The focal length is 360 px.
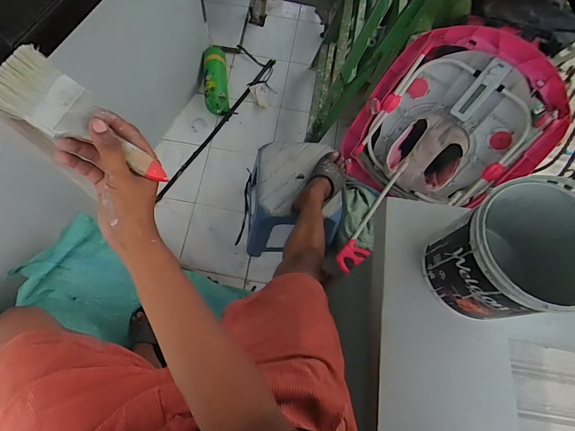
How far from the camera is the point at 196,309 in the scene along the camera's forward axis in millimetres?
373

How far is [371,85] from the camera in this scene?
1.309 metres

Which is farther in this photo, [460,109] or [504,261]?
[460,109]

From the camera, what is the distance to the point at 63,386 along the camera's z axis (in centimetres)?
46.4

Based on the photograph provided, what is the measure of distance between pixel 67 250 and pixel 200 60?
3.778ft

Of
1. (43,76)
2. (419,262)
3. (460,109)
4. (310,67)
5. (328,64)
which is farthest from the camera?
(310,67)

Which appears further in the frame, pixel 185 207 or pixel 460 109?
pixel 185 207

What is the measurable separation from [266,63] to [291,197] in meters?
1.038

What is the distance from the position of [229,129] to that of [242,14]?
76.3 centimetres

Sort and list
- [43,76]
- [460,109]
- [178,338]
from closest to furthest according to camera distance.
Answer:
[43,76] < [178,338] < [460,109]

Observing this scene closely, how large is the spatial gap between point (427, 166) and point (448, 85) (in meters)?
0.289

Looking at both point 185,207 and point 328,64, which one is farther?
point 328,64

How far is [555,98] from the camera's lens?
133.3 centimetres

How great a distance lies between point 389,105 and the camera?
1387 millimetres

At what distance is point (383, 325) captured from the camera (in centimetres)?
63.1

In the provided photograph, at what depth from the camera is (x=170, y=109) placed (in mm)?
1652

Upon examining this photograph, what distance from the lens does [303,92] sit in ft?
6.092

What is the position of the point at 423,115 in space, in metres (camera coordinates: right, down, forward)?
(0.496, -0.371, 1.382)

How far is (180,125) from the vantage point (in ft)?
5.565

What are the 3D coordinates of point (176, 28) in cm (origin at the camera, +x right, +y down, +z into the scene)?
(-49.2, -82.4, 153.8)

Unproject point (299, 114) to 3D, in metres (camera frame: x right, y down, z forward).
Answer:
(0.052, -0.509, 1.813)

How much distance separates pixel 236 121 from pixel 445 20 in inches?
37.98

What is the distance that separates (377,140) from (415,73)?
10.60 inches
